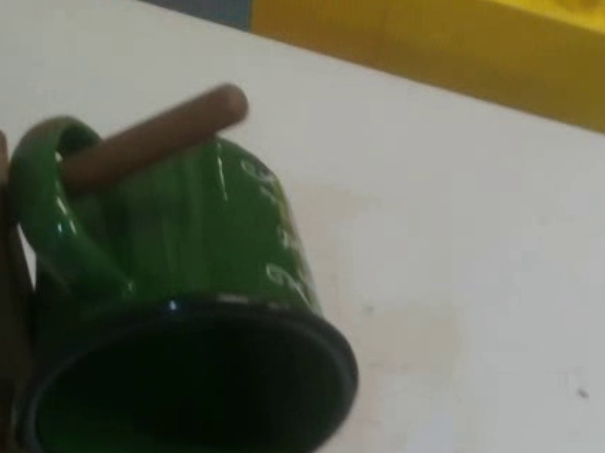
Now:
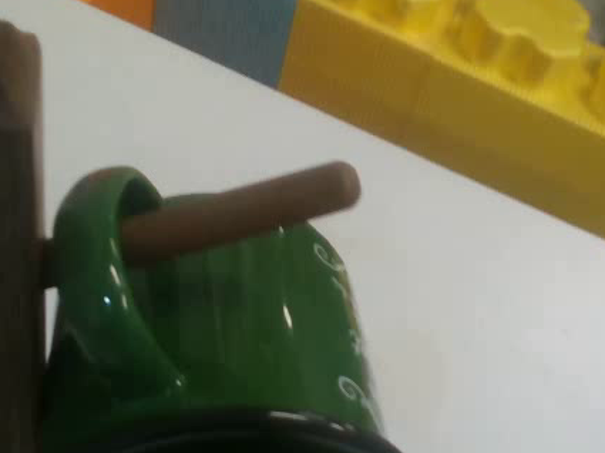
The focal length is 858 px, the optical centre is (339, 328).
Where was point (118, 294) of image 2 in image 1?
[67, 221]
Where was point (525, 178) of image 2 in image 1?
[504, 79]
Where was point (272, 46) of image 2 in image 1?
out of view
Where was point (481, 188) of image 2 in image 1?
[449, 95]
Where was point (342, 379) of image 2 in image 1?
[269, 268]
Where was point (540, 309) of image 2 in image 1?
[516, 203]
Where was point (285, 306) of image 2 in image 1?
[218, 216]
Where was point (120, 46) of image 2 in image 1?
[83, 12]
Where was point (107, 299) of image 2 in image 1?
[60, 227]
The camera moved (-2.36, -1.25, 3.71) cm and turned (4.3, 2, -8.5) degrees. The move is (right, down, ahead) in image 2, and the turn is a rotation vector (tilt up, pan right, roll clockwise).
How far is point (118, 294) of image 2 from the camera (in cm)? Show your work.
In image 1: (67, 221)
Lens distortion: small
With the camera's turn undone = (67, 221) rotated by (-4.3, -2, 8.5) degrees = (50, 244)
Parallax in x = 50 − 118 = -68 px
Pixels from centre = 50 − 339 = -289 px
Depth = (focal length × move right − pixels from centre × move ahead) / parallax = (858 × (-2.36) − (-289) × 3.71) / (-68) = (-2024.88 − (-1072.19)) / (-68) = -952.69 / (-68) = 14.0 cm
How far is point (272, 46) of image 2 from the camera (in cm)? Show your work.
In image 1: out of view, so can't triangulate
Depth ≈ 100.5 cm
